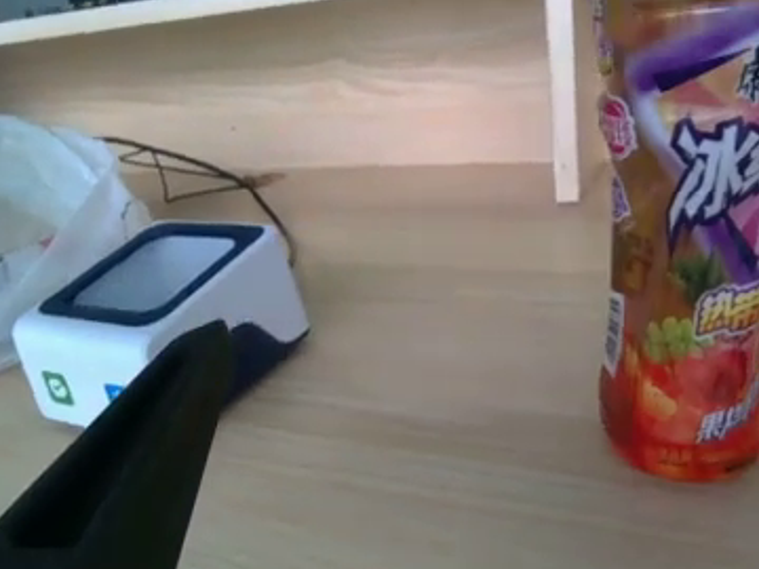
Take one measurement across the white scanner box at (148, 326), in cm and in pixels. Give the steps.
Physical size ≈ 13.4 cm
Opposite edges: (24, 367), (293, 280)
Size in the image = √((293 - 24)² + (367 - 280)²) = 283 px
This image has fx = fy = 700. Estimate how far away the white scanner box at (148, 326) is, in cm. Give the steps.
Distance = focal length × physical size / size in the image = 700 × 13.4 / 283 = 33.1 cm
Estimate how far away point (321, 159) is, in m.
0.709
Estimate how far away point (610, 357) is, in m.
0.253
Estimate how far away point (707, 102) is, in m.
0.180
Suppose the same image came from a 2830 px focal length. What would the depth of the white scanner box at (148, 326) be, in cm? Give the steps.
Distance = focal length × physical size / size in the image = 2830 × 13.4 / 283 = 134.0 cm
